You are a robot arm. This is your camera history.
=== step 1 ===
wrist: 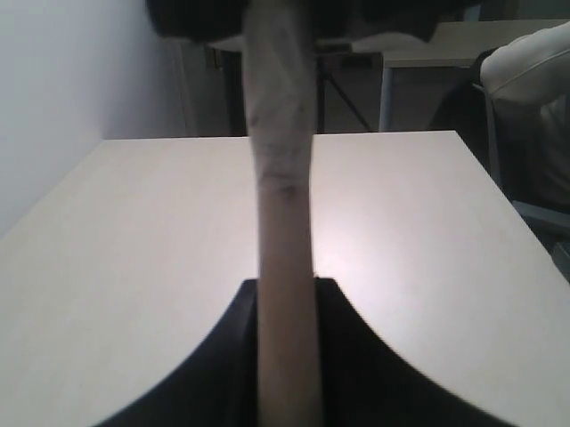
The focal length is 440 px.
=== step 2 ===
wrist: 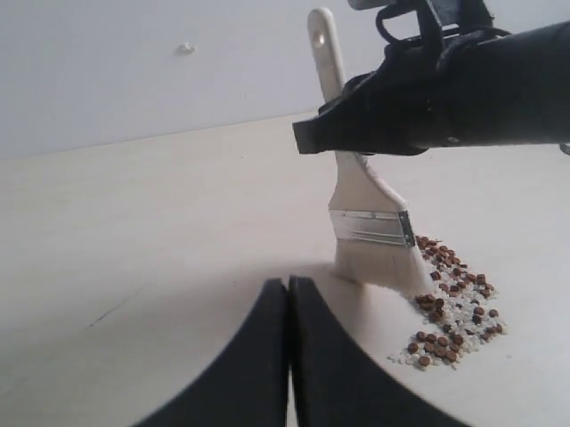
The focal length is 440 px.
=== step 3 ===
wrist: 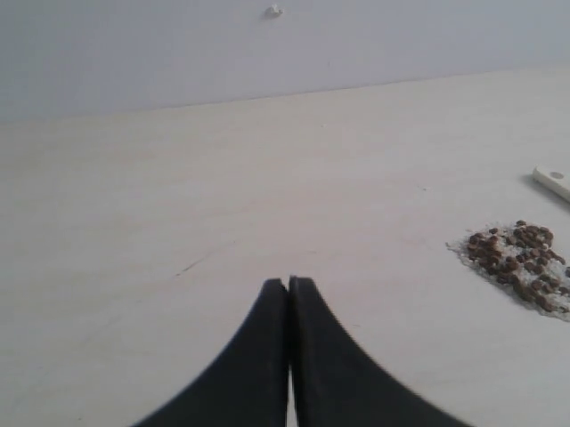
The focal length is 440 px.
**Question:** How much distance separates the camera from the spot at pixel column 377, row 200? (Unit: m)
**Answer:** Roughly 0.461 metres

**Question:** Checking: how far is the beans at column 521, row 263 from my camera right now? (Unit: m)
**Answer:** Roughly 0.367 metres

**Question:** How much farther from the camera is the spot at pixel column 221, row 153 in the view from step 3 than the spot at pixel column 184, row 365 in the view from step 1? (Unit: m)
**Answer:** 0.483 metres

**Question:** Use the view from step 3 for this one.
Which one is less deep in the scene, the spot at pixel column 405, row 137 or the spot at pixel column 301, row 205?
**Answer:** The spot at pixel column 301, row 205

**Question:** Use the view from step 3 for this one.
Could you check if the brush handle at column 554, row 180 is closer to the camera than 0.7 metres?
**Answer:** Yes

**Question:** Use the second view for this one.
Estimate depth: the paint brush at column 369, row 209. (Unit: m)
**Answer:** Roughly 0.329 metres

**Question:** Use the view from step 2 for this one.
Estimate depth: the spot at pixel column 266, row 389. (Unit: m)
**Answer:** Roughly 0.068 metres

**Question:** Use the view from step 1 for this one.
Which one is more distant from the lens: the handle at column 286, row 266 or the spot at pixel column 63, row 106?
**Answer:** The spot at pixel column 63, row 106

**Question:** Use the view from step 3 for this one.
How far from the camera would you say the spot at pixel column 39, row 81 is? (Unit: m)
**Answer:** Roughly 0.638 metres

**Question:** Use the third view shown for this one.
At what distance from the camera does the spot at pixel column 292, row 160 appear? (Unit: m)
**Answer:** Roughly 0.539 metres

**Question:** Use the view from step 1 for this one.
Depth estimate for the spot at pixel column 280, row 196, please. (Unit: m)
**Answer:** Roughly 0.093 metres

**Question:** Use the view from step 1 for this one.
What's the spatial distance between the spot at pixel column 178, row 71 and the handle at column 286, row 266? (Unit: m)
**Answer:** Roughly 1.344 metres

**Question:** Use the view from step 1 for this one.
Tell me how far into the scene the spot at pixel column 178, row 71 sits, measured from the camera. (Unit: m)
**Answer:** Roughly 1.336 metres

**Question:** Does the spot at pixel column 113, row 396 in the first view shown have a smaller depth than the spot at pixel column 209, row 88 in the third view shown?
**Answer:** Yes

